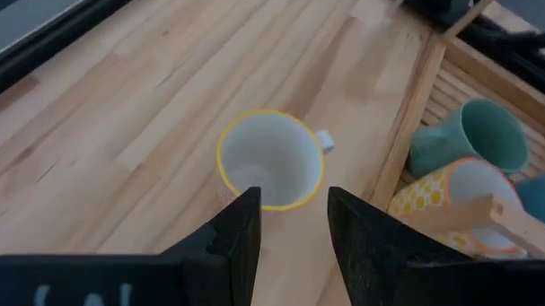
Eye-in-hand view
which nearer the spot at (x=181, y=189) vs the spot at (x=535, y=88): spot at (x=181, y=189)
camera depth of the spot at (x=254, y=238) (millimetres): 89
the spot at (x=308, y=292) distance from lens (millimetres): 295
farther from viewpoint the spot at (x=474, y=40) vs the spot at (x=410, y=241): spot at (x=474, y=40)
